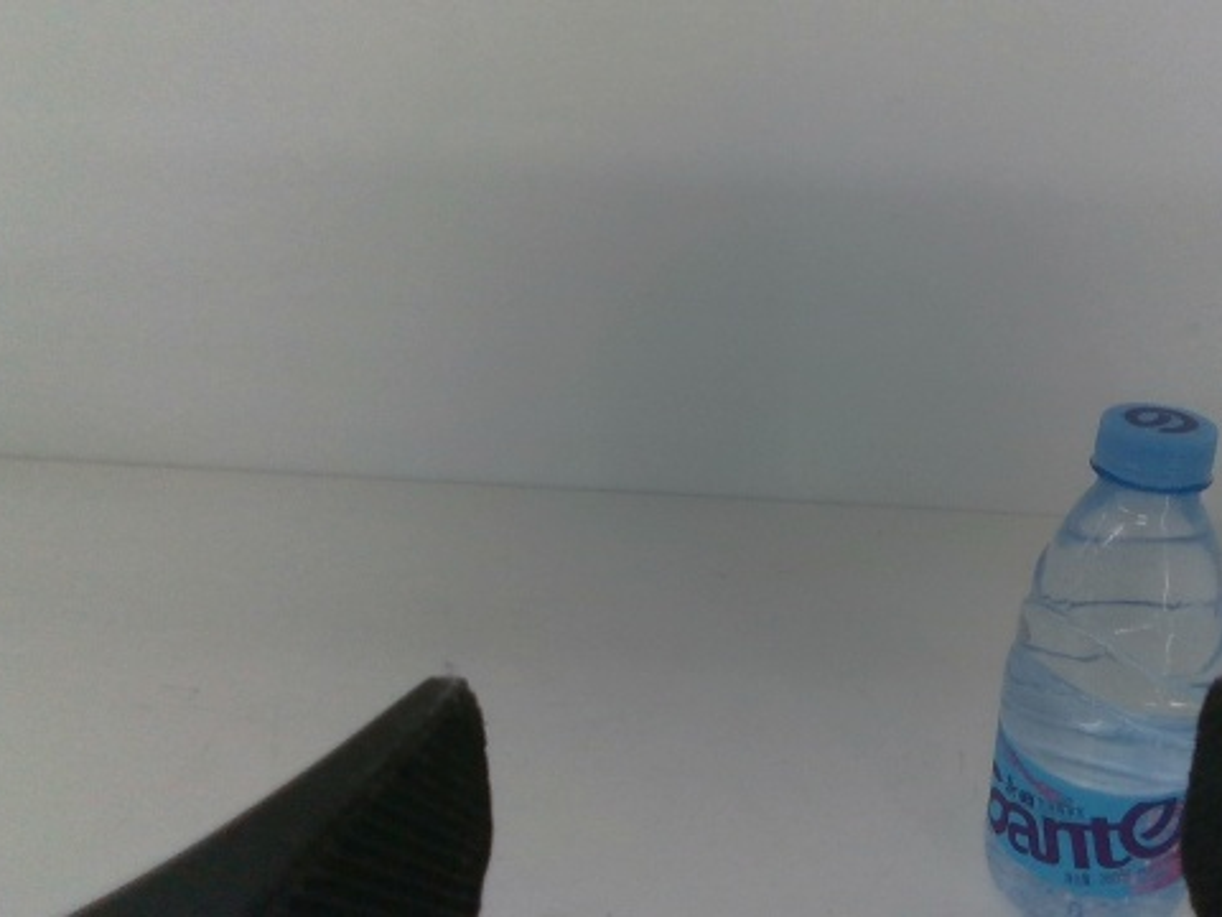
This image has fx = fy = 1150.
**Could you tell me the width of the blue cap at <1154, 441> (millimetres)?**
Around 29 mm across.

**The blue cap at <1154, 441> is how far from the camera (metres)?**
Roughly 0.307 m from the viewpoint.

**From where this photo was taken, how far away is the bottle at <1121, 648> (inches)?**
Roughly 12.7 in.

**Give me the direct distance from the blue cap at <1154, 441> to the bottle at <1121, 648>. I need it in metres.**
approx 0.060 m

